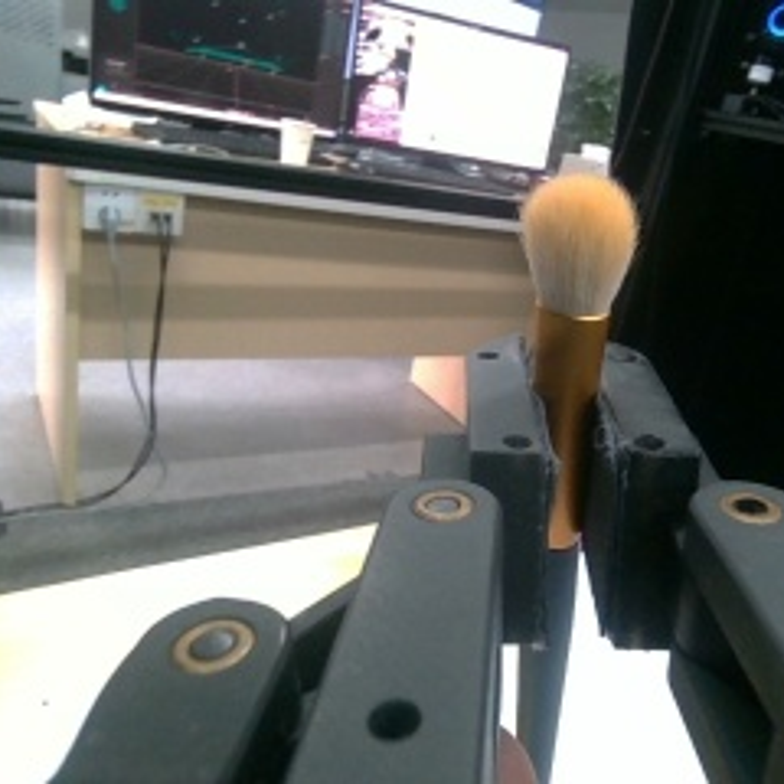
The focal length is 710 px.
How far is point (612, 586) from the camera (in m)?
0.087
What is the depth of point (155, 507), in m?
1.581
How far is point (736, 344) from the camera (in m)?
1.406
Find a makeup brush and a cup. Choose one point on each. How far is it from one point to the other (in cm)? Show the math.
Makeup brush: pixel (579, 220), depth ≈ 9.0 cm
Cup: pixel (295, 129), depth ≈ 166.8 cm
Offset in the image plane ≈ 74.9 cm
Depth offset = 166.8 - 9.0 = 157.8 cm
Total distance = √(offset in the image plane² + depth offset²) = √(74.9² + 157.8²) = 174.7 cm
